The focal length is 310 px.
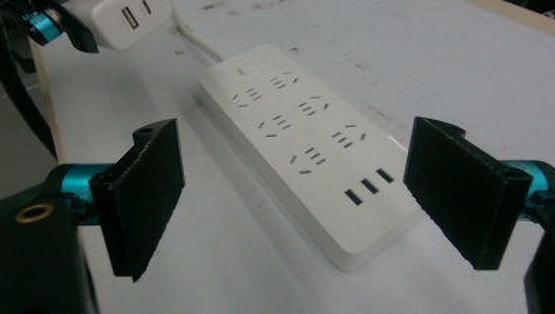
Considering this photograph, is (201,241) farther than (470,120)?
No

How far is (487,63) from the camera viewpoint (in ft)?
1.063

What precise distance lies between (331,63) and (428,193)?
0.863 ft

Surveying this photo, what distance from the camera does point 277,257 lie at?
0.206 m

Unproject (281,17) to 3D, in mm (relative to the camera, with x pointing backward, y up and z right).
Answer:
(-408, 184, 6)

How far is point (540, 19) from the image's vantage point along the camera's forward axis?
0.378 m

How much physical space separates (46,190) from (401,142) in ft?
0.813

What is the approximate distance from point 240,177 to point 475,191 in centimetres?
18.6

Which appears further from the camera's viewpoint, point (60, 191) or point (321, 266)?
point (321, 266)

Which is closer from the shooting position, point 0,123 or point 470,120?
point 470,120

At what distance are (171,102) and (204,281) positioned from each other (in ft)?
0.613

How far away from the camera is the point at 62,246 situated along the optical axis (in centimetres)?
5.7

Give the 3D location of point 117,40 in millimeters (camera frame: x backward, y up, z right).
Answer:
(-180, 69, -95)

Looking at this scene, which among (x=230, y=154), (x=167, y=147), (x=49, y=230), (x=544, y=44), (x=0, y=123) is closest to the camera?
(x=49, y=230)

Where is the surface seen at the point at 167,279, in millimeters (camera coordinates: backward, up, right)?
(-200, -80, -72)

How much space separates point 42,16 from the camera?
0.174 m

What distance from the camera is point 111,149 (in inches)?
10.83

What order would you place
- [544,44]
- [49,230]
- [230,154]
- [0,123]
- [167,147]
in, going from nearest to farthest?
[49,230], [167,147], [230,154], [544,44], [0,123]

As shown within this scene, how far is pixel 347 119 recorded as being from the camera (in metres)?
0.242

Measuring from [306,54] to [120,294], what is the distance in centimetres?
28.9

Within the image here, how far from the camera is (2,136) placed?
1.265 meters

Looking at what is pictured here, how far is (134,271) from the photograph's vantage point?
7.7 cm

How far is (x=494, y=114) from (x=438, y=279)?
169mm
